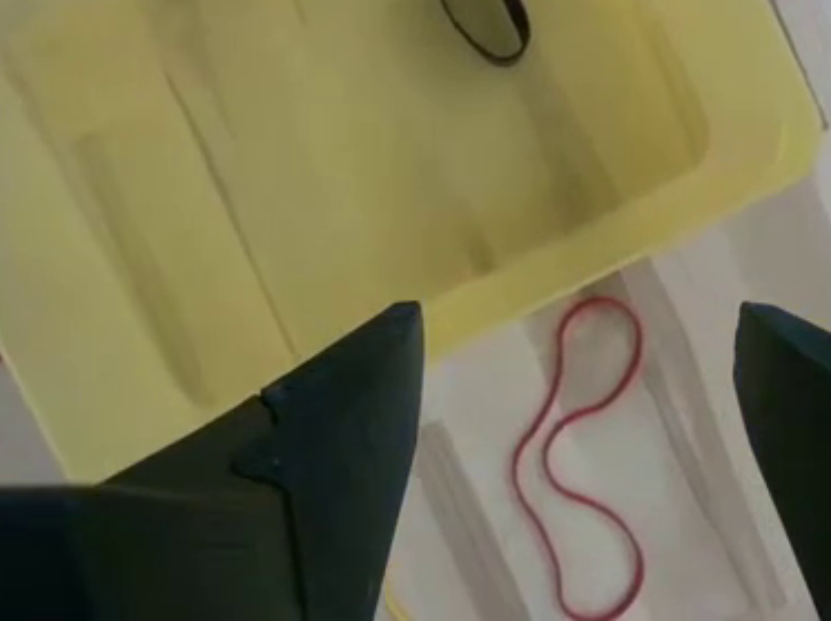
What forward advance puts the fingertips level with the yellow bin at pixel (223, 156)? about 17.0 cm
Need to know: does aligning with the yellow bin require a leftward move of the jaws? yes
